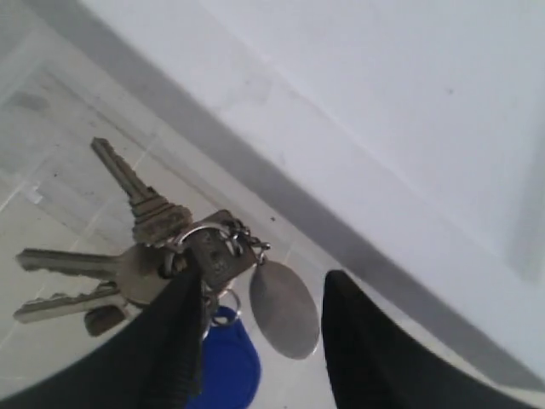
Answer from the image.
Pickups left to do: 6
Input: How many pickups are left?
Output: There are 6 pickups left to do.
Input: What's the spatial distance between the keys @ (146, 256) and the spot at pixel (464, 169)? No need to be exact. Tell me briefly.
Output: roughly 4 inches
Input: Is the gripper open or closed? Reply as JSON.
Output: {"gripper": "open"}
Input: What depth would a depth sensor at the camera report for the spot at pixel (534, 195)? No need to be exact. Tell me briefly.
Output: 5 inches or so.
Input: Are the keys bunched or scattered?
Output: Bunched together
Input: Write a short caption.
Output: A gripper reaches toward a bunch of keys with a blue tag on a pale surface.
